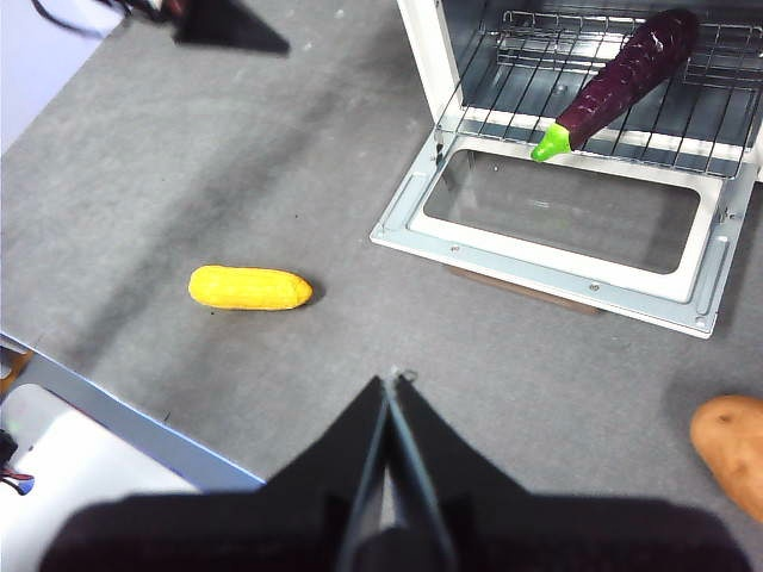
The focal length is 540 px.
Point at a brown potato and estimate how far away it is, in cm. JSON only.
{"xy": [733, 454], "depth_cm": 33.9}
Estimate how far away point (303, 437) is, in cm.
47.9
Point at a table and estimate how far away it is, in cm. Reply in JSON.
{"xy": [239, 155], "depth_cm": 67.6}
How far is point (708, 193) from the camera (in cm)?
44.8
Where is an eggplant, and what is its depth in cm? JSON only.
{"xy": [624, 74], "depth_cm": 41.7}
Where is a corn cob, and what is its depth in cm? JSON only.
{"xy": [249, 287], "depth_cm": 52.2}
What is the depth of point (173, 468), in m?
0.504
